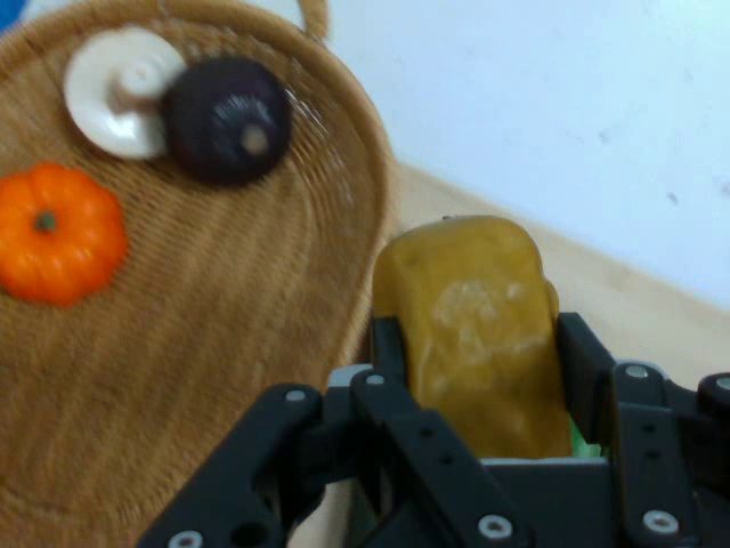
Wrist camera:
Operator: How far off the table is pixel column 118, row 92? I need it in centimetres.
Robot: 7.0 cm
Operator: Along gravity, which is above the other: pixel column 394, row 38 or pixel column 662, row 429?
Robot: pixel column 662, row 429
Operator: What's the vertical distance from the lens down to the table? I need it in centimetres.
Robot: 43.3 cm
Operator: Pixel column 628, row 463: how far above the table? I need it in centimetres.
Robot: 32.9 cm
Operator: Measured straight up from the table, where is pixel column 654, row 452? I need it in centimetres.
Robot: 32.7 cm
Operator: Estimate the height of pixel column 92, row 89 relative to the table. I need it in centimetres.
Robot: 6.4 cm
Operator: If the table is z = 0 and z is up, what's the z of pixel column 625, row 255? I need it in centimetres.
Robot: 0.0 cm
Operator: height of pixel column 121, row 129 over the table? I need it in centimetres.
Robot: 4.5 cm
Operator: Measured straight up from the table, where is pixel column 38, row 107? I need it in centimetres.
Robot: 3.3 cm
